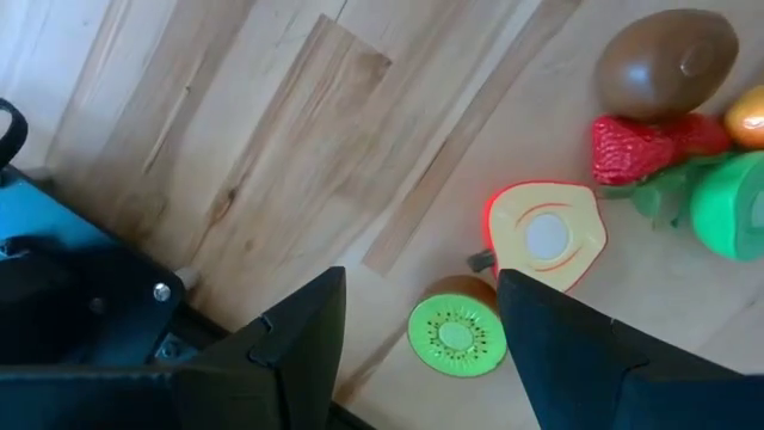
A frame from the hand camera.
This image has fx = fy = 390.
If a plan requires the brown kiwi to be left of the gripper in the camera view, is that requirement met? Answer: no
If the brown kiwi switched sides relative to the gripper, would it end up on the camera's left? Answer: yes
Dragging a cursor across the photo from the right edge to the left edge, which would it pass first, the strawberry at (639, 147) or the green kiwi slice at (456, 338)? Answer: the strawberry
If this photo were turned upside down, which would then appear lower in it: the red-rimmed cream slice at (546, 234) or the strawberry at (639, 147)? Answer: the strawberry
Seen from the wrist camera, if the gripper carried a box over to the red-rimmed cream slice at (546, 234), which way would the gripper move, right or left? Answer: right
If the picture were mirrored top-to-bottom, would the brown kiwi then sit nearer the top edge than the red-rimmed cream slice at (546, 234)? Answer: no
